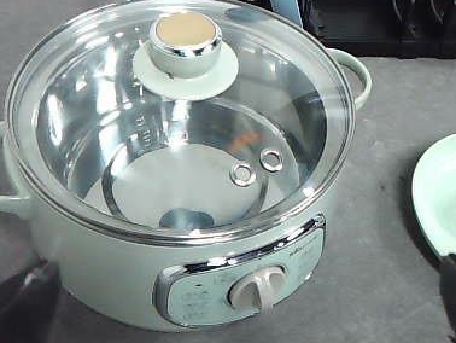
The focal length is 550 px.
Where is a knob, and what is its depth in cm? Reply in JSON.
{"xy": [256, 291], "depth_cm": 34.3}
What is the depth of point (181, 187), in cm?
47.2
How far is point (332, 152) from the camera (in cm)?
37.6
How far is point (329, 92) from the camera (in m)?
0.42
